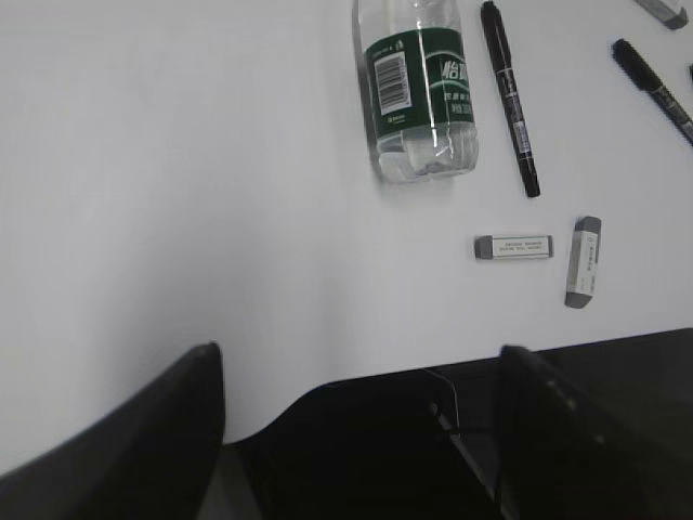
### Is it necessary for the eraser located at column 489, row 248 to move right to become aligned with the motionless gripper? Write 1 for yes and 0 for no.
0

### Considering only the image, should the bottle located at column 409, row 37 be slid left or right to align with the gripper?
left

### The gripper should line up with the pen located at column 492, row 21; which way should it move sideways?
right

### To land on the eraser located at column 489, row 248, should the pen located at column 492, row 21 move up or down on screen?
down

